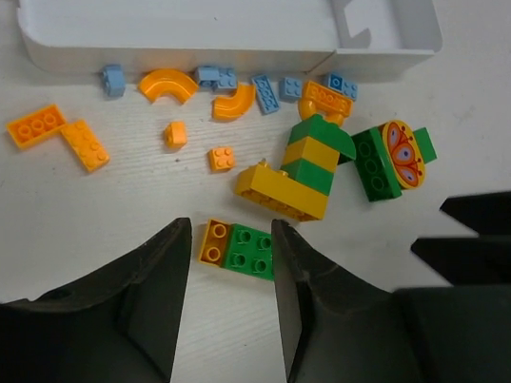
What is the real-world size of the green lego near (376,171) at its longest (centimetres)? Somewhere around 6 centimetres.
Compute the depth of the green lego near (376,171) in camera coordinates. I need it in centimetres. It's 32 centimetres away.
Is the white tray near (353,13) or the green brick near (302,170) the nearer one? The green brick is closer to the camera.
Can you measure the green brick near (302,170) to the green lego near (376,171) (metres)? Roughly 0.08 metres.
